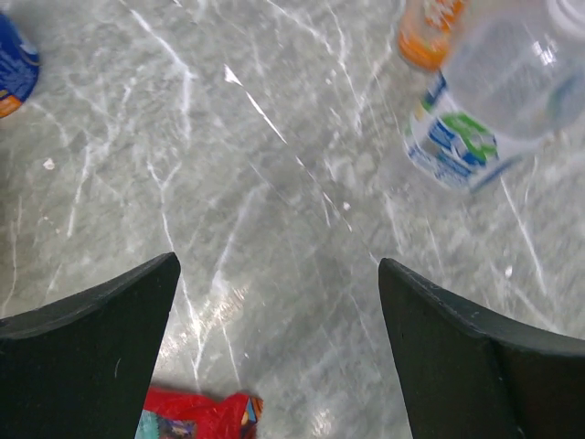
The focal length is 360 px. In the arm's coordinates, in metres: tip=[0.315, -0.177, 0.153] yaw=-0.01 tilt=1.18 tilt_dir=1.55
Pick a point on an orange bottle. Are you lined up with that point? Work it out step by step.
Orange bottle: pixel (430, 22)
Where the gripper would land if lowered vertically: (281, 296)
Error right in the image: about 0.117 m
Error up in the image: about 0.211 m
Image right, in the arm's axes = (cos(yaw), sin(yaw)) = (cos(-0.01), sin(-0.01)) = (1.000, -0.010)
Image up, in the arm's axes = (-sin(yaw), cos(yaw)) = (0.010, 1.000)
Move = error right * image right + error up * image up = 0.117 * (1.000, -0.010) + 0.211 * (0.010, 1.000) = (0.119, 0.210) m
Target = tip + move = (0.315, -0.177) + (0.119, 0.210) = (0.434, 0.033) m
Distance to move = sqrt(0.119^2 + 0.210^2) = 0.241 m
Lined up (within 0.02 m)? 0.241 >= 0.02, so no
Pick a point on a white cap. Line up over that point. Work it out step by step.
White cap: pixel (569, 20)
Where the gripper would land if lowered vertically: (281, 296)
Error right in the image: about 0.112 m
Error up in the image: about 0.088 m
Image right, in the arm's axes = (cos(yaw), sin(yaw)) = (cos(-0.01), sin(-0.01)) = (1.000, -0.010)
Image up, in the arm's axes = (-sin(yaw), cos(yaw)) = (0.010, 1.000)
Move = error right * image right + error up * image up = 0.112 * (1.000, -0.010) + 0.088 * (0.010, 1.000) = (0.113, 0.087) m
Target = tip + move = (0.315, -0.177) + (0.113, 0.087) = (0.428, -0.090) m
Distance to move = sqrt(0.113^2 + 0.087^2) = 0.143 m
Already lined up (within 0.02 m)? 0.143 >= 0.02, so no
